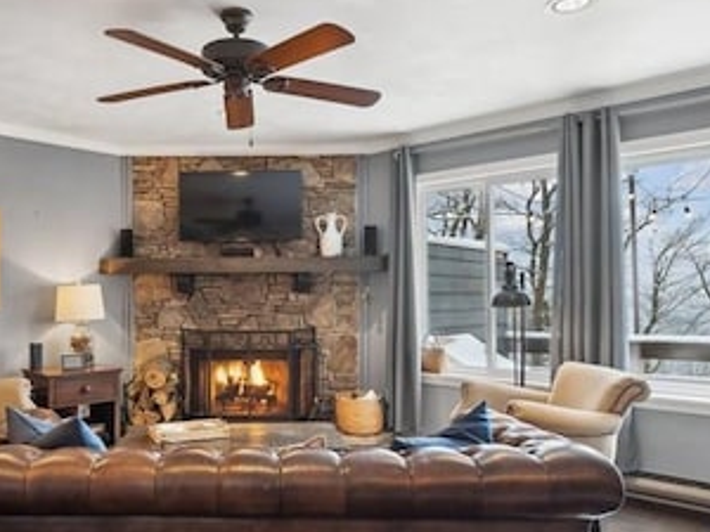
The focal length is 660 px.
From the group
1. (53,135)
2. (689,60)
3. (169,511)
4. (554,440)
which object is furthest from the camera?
(53,135)

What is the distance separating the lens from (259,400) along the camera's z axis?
565cm

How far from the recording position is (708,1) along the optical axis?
3.34 metres

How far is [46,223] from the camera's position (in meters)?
4.96

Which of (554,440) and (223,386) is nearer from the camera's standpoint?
(554,440)

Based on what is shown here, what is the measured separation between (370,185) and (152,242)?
1.95m

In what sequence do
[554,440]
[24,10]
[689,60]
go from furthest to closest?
1. [689,60]
2. [24,10]
3. [554,440]

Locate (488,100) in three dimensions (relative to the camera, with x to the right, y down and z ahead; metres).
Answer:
(0.86, -1.11, 4.78)

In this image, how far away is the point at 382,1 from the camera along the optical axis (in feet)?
10.1

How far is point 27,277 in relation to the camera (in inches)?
190

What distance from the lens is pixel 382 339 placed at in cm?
577

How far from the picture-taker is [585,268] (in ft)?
15.2

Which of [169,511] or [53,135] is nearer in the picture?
[169,511]

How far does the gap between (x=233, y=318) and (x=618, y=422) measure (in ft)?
10.2

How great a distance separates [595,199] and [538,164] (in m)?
0.67

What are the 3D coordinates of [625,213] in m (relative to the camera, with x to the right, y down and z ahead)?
(1.72, -0.33, 4.76)

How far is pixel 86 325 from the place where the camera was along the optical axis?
526 cm

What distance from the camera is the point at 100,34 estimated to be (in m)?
3.16

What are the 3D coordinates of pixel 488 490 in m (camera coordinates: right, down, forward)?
(0.39, 0.68, 2.07)

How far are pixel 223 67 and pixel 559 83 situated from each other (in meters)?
2.37

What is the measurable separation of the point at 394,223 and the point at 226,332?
5.57 ft

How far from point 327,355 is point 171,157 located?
2198 millimetres

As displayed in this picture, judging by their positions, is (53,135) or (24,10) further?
(53,135)
